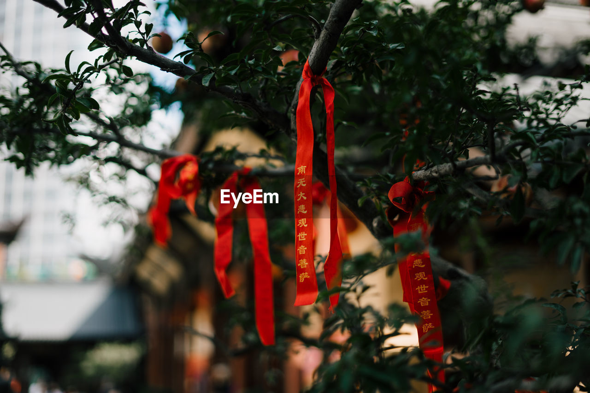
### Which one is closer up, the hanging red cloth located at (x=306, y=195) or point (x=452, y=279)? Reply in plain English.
It looks like the hanging red cloth located at (x=306, y=195) is nearer.

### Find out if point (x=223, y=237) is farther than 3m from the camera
No

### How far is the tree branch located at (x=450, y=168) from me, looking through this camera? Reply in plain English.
0.96m from the camera.

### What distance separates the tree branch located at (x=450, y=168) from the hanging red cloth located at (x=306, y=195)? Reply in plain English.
~0.24m

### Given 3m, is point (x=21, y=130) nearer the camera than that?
Yes

